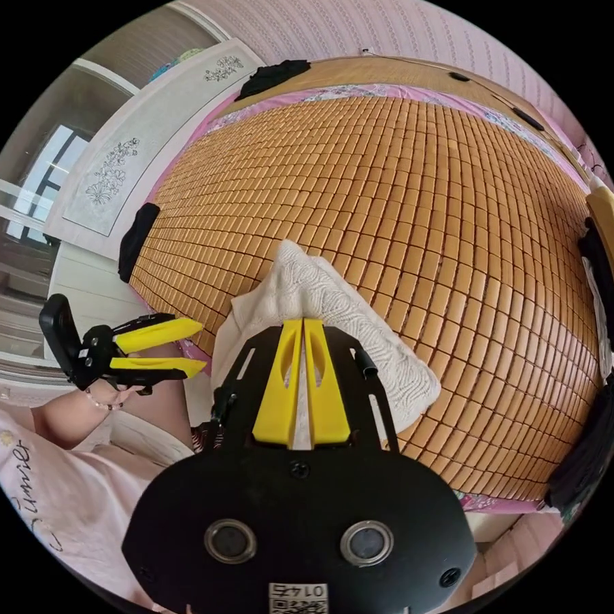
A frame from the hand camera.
Distance, the spot at pixel (353, 222) to the spot at pixel (440, 264) (inches)? No need to be exact. Don't use digits. -> Six inches
Give me the direct distance from the spot at pixel (243, 283) to the spot at pixel (356, 175). [inches] No need to be exact. Don't use digits. -> Twelve inches
What's the front-to-back distance from the spot at pixel (434, 248) to the spot at pixel (243, 283), relative to the camera (inches)? No need to be exact. Don't use digits. -> Four inches
What's the camera's distance to the spot at pixel (356, 175) (inches)? No need to be exact. Don't use digits. -> Thirteen inches
How far into the scene is the spot at pixel (356, 283), counting from the camera (inches)? No need to be exact. Don't use digits. -> Eleven inches
Guess how far the spot at pixel (421, 433) is from the lens. [inches] No need to be exact. Don't use digits. -> Eight inches
So how far away from us is the spot at pixel (440, 264) in this picture (inches)? No need to be exact. Don't use digits. -> Nine inches
How much distance lies between the spot at pixel (421, 433) and the spot at pixel (356, 283), point to point (inches)? No need to be exact. Don't use digits. -> Nine inches
